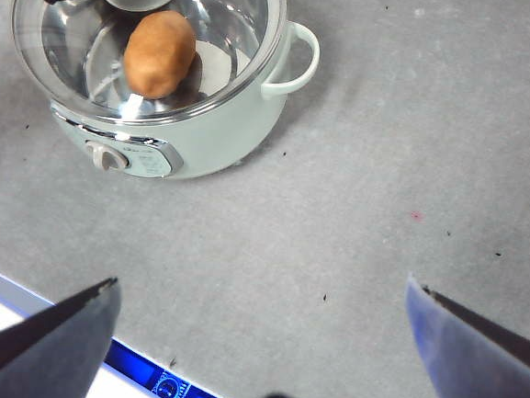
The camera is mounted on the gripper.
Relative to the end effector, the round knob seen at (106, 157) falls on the left.
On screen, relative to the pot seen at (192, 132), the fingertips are lower.
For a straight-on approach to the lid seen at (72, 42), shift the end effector 20.1 cm to the left and 7.7 cm up.
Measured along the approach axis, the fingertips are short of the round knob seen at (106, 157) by 25.3 cm.
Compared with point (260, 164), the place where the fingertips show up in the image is lower.
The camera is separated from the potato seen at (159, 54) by 38.6 cm.
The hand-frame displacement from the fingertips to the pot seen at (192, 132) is 6.8 cm to the left, 0.5 cm up and 24.2 cm forward.
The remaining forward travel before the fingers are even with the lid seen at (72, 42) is 33.9 cm.
